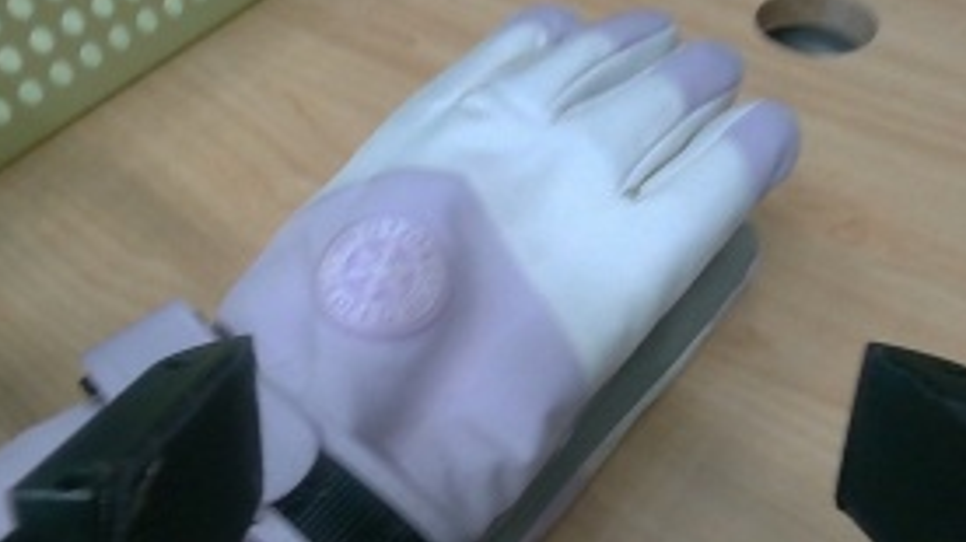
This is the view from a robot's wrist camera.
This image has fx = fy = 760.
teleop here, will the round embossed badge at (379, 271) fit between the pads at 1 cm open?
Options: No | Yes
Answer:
No
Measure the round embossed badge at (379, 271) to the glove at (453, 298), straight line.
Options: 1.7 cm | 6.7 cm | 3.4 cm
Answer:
1.7 cm
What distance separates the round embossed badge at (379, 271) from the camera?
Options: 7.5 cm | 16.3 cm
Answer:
16.3 cm
